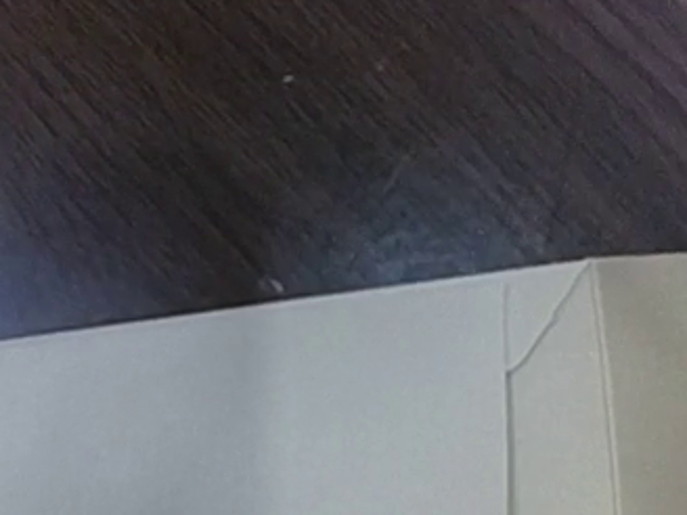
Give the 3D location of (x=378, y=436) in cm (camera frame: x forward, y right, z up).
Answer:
(9.9, 0.5, -2.5)

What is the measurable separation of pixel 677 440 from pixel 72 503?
94 mm

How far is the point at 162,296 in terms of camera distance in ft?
0.324

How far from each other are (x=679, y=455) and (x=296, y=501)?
0.200 ft

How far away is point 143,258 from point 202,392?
0.82 inches

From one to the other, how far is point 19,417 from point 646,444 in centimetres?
9.5

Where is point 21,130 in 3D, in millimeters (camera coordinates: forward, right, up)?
(99, -48, 20)

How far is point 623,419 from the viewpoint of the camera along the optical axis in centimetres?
10.2

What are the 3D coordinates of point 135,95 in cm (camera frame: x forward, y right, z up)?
(10.1, -3.1, 2.4)

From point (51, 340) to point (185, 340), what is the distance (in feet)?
0.066

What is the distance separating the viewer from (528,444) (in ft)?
0.329

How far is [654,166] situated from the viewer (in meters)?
0.107

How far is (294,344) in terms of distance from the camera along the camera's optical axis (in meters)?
0.099

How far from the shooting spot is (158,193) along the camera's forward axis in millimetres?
100

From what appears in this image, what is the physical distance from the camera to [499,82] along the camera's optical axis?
10.6cm

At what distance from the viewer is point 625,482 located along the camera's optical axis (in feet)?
0.331

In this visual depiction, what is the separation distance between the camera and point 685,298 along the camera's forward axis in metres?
0.104
